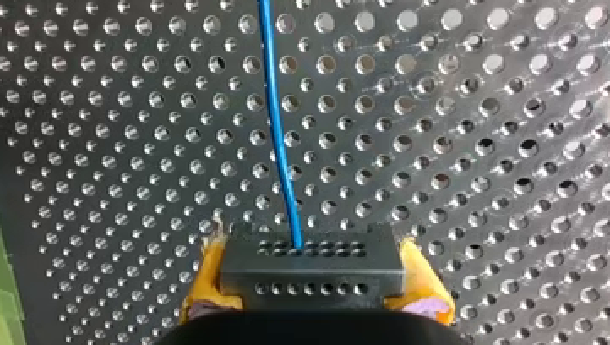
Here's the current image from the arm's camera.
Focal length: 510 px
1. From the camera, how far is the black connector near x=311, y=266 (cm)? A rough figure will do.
11 centimetres
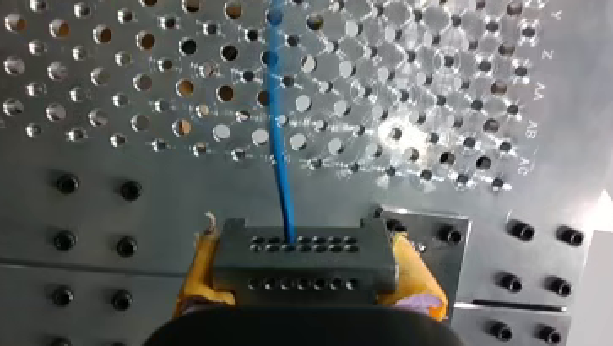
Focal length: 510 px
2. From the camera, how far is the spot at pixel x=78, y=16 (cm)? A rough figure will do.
24 centimetres
